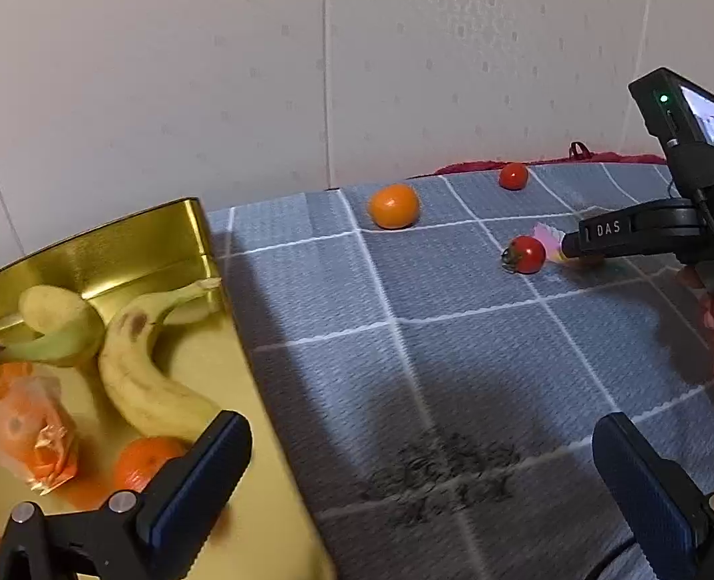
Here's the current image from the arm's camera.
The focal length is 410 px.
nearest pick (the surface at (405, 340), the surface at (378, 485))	surface at (378, 485)
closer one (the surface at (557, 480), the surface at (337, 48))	surface at (557, 480)
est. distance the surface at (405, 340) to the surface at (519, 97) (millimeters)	335
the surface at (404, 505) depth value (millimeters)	161
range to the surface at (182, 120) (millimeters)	350
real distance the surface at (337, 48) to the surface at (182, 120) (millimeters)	163
